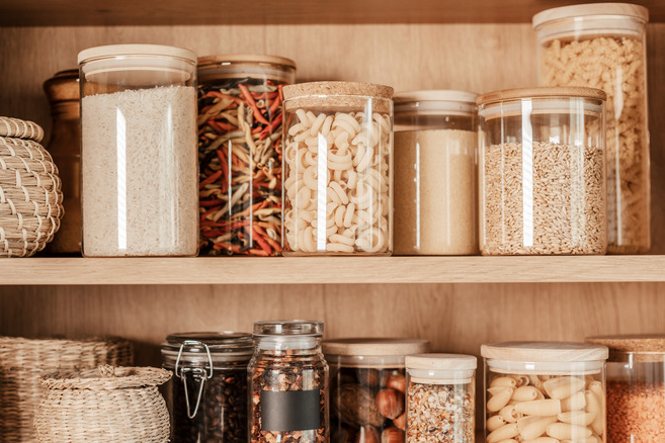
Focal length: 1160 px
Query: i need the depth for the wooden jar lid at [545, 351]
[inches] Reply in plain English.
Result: The estimated depth of the wooden jar lid at [545, 351] from the camera is 38.8 inches.
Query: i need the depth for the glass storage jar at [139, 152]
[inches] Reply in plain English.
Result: The estimated depth of the glass storage jar at [139, 152] from the camera is 38.4 inches.
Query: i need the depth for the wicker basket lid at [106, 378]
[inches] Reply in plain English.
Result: The estimated depth of the wicker basket lid at [106, 378] from the camera is 38.6 inches.
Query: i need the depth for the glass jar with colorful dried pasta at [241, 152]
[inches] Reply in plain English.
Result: The estimated depth of the glass jar with colorful dried pasta at [241, 152] from the camera is 40.9 inches.
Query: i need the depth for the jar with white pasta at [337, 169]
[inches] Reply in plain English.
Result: The estimated depth of the jar with white pasta at [337, 169] from the camera is 38.6 inches.
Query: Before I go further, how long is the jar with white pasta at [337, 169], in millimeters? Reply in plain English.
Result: Along its longest axis, the jar with white pasta at [337, 169] measures 147 millimeters.
